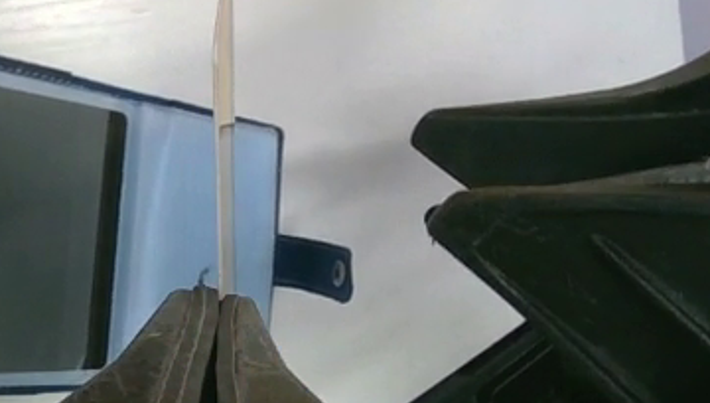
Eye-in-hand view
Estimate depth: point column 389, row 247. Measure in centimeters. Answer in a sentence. The range from the camera to point column 389, row 247 is 41 centimeters.
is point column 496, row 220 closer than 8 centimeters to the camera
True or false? False.
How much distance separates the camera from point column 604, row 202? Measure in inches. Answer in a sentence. The range from the camera to point column 604, row 202 is 8 inches.
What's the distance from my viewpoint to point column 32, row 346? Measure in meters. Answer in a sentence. Point column 32, row 346 is at a depth of 0.25 meters.
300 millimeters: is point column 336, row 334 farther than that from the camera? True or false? True.
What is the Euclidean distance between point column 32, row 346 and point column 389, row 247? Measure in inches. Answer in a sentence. Between point column 32, row 346 and point column 389, row 247, the distance is 8 inches.
